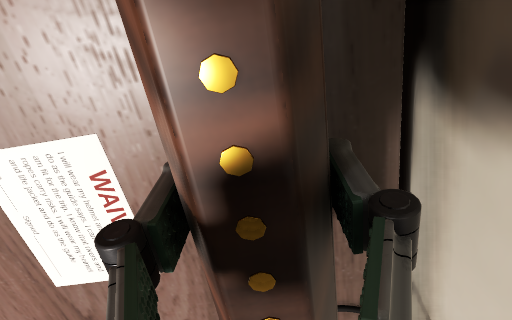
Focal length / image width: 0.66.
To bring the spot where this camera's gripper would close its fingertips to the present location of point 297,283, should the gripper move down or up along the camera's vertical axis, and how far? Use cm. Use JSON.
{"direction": "down", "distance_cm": 3.4}

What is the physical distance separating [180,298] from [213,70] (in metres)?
0.31

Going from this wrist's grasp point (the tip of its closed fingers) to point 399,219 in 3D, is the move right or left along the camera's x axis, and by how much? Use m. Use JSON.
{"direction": "right", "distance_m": 0.042}

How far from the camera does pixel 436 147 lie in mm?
264

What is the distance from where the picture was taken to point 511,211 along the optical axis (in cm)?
18.3

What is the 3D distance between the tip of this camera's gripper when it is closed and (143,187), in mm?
147

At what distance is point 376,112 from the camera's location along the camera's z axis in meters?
0.24

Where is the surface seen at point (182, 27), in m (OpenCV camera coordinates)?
(-0.017, -0.031, 0.079)

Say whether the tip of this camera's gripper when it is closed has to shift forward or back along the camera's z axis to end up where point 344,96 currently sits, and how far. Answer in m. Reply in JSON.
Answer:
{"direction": "forward", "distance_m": 0.076}

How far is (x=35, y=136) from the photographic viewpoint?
25.1cm

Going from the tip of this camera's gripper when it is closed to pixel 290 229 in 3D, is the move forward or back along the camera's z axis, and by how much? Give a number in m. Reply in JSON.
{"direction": "back", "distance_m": 0.048}

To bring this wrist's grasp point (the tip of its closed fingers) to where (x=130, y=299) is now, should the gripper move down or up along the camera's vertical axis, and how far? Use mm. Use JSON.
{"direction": "down", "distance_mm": 27}

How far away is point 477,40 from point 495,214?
0.10m

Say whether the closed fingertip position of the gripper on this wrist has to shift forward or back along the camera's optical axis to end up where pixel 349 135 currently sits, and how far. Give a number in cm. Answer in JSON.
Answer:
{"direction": "forward", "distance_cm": 9.0}

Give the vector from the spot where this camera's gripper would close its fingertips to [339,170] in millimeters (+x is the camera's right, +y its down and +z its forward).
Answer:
(31, -6, -25)

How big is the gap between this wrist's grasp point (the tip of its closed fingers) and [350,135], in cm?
11.6

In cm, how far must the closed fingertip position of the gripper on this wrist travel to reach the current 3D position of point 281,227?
5.1

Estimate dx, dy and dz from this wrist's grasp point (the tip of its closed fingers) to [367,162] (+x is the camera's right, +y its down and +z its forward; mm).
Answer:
(83, -8, 102)

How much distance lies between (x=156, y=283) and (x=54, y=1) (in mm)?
181

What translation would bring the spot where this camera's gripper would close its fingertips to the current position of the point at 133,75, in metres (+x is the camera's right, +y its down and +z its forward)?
(-0.082, -0.066, 0.070)
